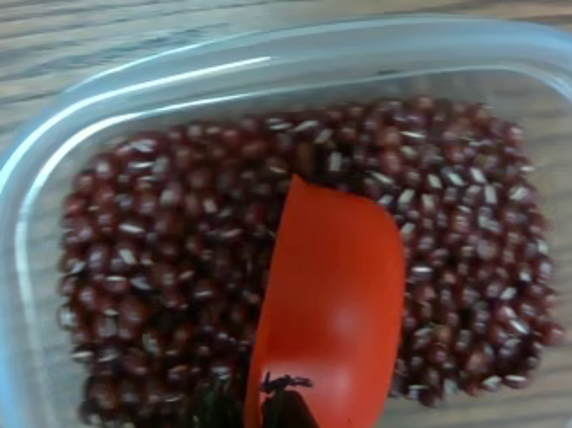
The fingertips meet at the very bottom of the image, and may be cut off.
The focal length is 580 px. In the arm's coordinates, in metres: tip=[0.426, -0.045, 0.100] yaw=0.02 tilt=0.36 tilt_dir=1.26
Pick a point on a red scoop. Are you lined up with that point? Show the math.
Red scoop: pixel (334, 308)
Where the gripper would land: (239, 321)
Error right in the picture: about 0.018 m
Error up in the picture: about 0.011 m
Picture right, in the arm's axes = (cos(yaw), sin(yaw)) = (cos(0.02), sin(0.02)) = (1.000, 0.020)
Picture up, in the arm's axes = (-sin(yaw), cos(yaw)) = (-0.020, 1.000)
Move = error right * picture right + error up * picture up = 0.018 * (1.000, 0.020) + 0.011 * (-0.020, 1.000) = (0.018, 0.011) m
Goal = tip + move = (0.426, -0.045) + (0.018, 0.011) = (0.444, -0.034) m
Distance to move = sqrt(0.018^2 + 0.011^2) = 0.021 m
Lined up (within 0.02 m)? 0.021 >= 0.02, so no
